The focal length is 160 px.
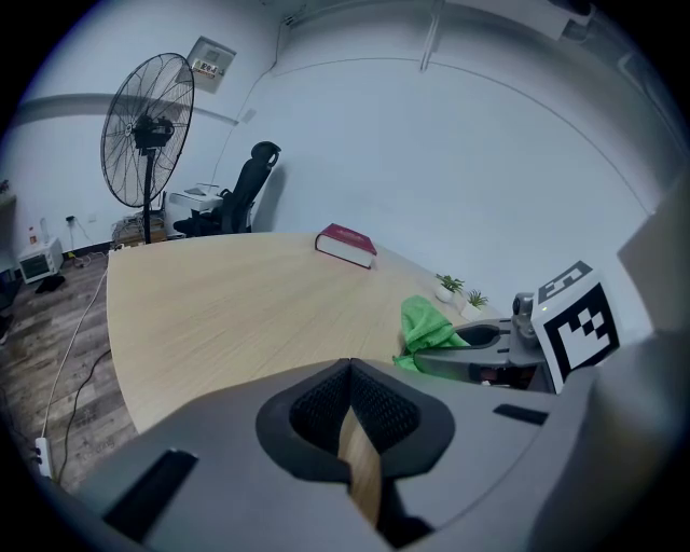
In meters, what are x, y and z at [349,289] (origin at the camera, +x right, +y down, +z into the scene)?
(0.003, 0.023, 0.322)

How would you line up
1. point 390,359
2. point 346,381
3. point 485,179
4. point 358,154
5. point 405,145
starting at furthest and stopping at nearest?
point 358,154 → point 405,145 → point 485,179 → point 390,359 → point 346,381

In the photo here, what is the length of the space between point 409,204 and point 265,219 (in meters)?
1.22

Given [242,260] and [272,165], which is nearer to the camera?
[242,260]

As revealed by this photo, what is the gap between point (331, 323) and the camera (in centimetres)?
21.8

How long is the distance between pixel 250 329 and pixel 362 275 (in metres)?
0.30

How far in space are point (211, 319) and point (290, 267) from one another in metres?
0.18

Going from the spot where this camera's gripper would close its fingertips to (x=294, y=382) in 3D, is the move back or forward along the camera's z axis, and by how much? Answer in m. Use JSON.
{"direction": "back", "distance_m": 0.035}

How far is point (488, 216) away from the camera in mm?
686

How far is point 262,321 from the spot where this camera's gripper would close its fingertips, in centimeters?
12.6

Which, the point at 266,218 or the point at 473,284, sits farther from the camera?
the point at 266,218

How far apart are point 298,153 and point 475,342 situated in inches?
60.14

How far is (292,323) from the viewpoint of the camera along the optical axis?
19.1 centimetres

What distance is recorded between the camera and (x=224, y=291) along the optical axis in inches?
7.38

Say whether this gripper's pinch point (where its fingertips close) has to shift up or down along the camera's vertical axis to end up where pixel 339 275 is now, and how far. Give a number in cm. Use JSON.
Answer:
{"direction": "up", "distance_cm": 5.9}

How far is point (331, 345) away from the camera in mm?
185

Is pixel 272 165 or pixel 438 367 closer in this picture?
pixel 438 367

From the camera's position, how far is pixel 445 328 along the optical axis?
16.2 centimetres

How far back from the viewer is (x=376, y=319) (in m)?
0.26

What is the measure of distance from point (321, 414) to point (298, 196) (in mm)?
1367

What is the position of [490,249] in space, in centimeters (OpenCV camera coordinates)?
(77.2, -15.4, 72.0)

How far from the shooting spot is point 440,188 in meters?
0.77

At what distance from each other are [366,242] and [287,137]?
134.3cm

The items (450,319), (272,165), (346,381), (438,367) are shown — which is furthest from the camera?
(272,165)

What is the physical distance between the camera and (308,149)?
41.21 inches

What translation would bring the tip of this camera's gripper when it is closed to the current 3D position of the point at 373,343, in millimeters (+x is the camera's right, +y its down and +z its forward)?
(26, 36, 102)

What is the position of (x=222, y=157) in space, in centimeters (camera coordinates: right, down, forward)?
(-140.3, -134.1, 130.3)
